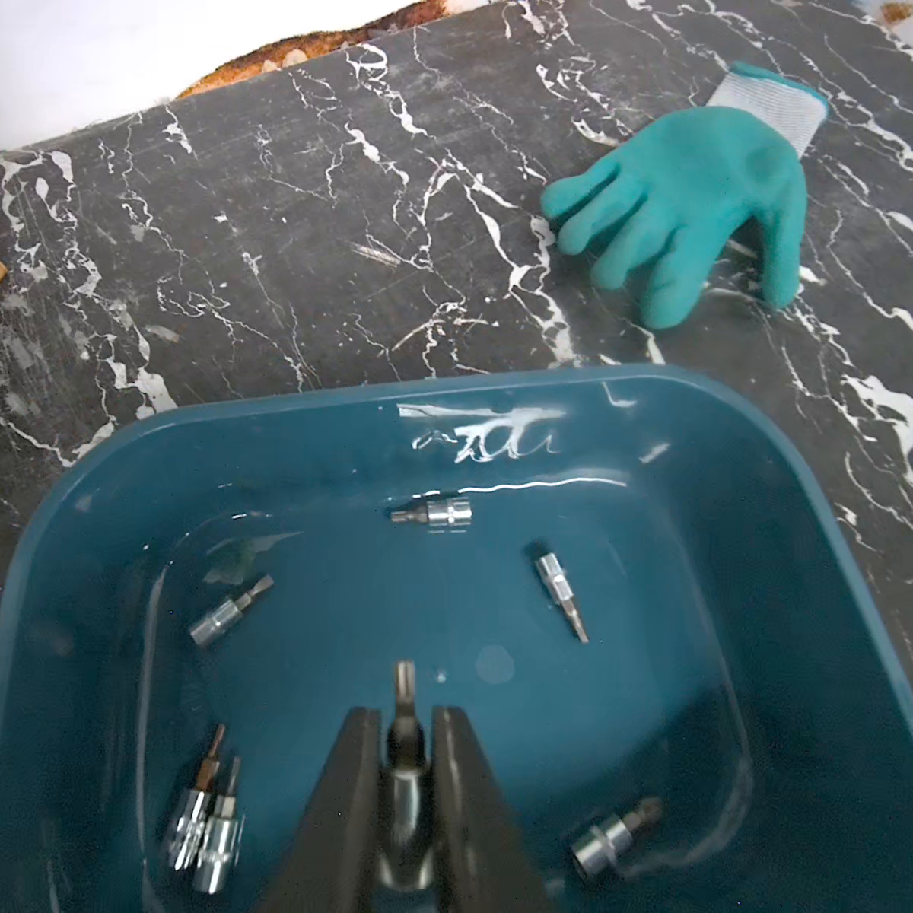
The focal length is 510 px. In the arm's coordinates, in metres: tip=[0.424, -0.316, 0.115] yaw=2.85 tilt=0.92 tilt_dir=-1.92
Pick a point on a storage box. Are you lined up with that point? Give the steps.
Storage box: at (801, 593)
Going straight down, the gripper lands at: (411, 733)
Error right in the picture ≈ 0.132 m
Error up in the picture ≈ 0.036 m
Picture right, in the arm's axes = (cos(yaw), sin(yaw)) = (cos(2.85), sin(2.85)) = (-0.958, 0.287)
Picture up, in the arm's axes = (-sin(yaw), cos(yaw)) = (-0.287, -0.958)
Move = error right × picture right + error up × picture up = 0.132 × (-0.958, 0.287) + 0.036 × (-0.287, -0.958) = (-0.137, 0.003) m
New position = tip + move = (0.424, -0.316) + (-0.137, 0.003) = (0.287, -0.313) m
Distance to move = √((-0.137)² + 0.003²) = 0.137 m
Lined up (within 0.02 m)? 0.137 ≥ 0.02, so no
